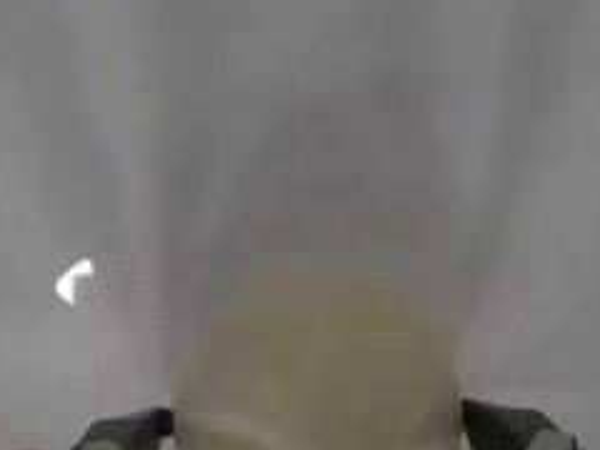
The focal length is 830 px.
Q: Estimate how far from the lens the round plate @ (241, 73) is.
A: 23.4 centimeters
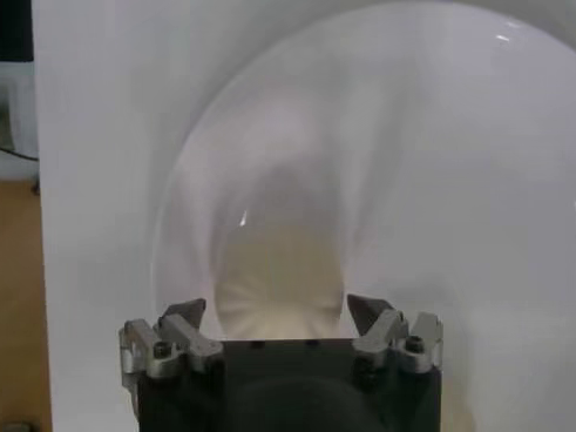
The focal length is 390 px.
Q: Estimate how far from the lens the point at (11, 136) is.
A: 74.9 centimeters
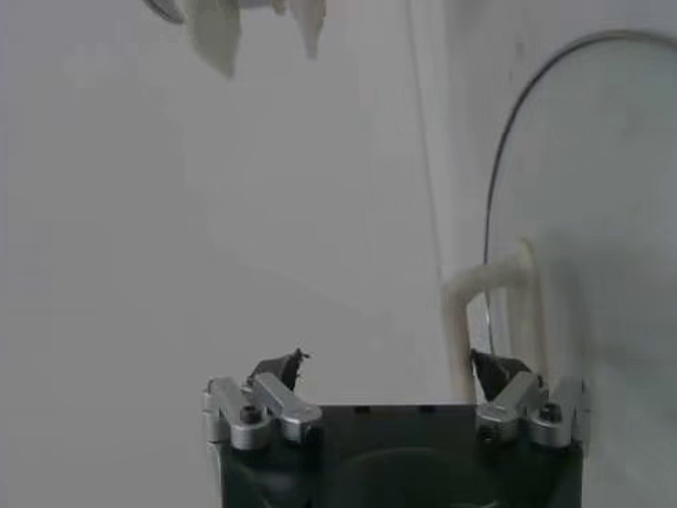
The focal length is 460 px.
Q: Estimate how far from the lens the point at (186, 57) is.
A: 57.3 centimeters
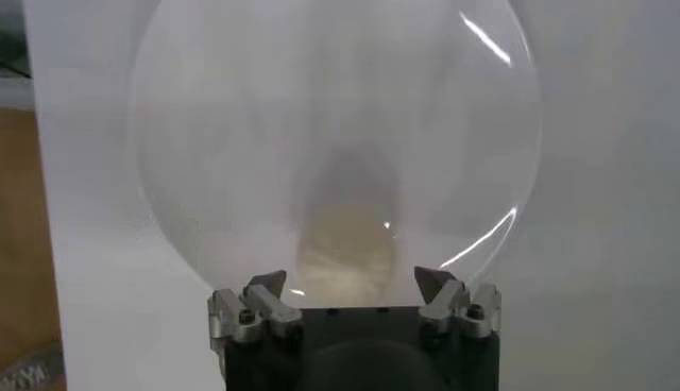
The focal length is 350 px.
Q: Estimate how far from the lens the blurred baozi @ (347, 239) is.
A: 29.8 centimeters
